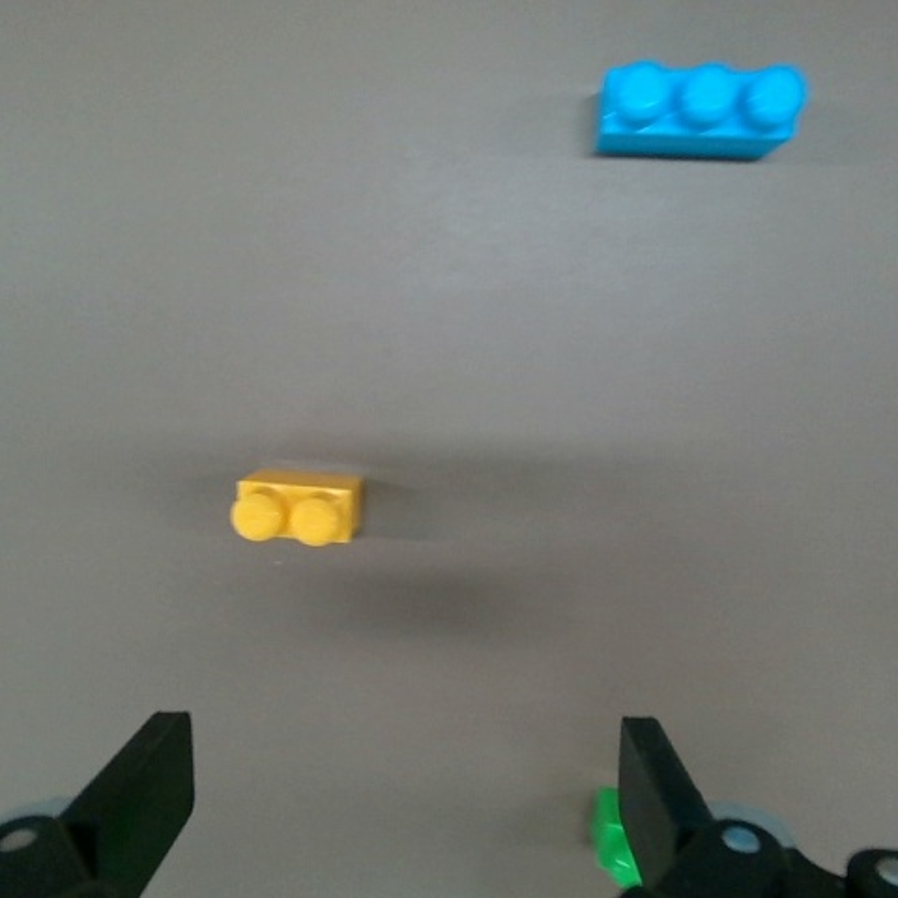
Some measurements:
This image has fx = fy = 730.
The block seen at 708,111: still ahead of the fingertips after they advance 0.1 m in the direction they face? Yes
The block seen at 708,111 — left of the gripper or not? No
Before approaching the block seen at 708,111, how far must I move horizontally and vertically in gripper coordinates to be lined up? Right 0.131 m, then up 0.211 m
